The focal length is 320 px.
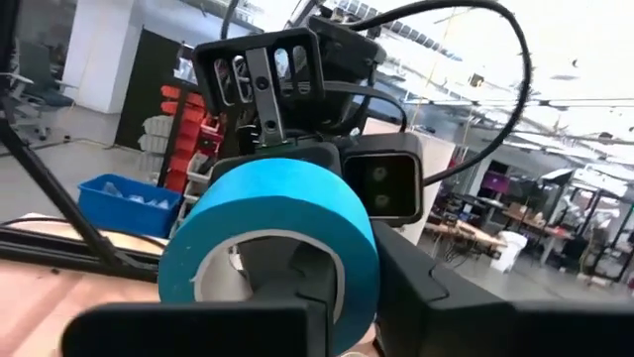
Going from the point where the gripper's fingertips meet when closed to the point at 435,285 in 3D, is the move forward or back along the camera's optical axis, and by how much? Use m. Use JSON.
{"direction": "back", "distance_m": 0.046}

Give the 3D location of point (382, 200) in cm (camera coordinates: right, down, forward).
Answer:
(4.1, 1.3, 20.7)

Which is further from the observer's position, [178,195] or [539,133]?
[539,133]

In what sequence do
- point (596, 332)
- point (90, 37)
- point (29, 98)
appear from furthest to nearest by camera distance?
point (90, 37)
point (29, 98)
point (596, 332)

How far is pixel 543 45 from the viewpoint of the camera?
363.6 centimetres

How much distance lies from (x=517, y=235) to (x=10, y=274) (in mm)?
5650

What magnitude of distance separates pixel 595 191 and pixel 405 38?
3.960 meters

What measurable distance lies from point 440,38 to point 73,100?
5138 mm

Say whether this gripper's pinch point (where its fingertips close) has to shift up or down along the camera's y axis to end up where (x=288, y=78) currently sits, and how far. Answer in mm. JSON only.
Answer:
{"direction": "up", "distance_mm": 72}

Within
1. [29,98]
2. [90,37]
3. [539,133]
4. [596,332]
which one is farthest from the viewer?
[539,133]

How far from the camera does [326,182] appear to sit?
0.092m

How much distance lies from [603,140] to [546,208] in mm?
1282

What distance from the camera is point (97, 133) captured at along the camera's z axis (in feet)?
14.350

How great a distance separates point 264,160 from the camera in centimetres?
10.1

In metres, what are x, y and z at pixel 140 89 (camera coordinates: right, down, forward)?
(-2.309, -1.175, 4.111)

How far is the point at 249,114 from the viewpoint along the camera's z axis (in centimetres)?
17.5

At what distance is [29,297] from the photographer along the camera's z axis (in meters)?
0.473

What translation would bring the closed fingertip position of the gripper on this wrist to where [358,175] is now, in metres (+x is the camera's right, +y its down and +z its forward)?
(0.015, -0.022, 0.095)

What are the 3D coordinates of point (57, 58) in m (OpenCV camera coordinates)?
(-3.494, -1.642, 4.241)

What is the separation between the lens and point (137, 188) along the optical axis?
243.8 cm

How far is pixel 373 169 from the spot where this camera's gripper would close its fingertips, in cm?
9.9

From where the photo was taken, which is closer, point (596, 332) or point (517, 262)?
point (596, 332)

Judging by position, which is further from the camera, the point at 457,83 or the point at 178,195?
the point at 457,83

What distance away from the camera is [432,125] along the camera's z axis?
527.0 centimetres

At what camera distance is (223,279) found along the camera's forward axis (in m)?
0.105

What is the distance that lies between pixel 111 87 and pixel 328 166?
18.079ft

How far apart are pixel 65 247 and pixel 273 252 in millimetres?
655
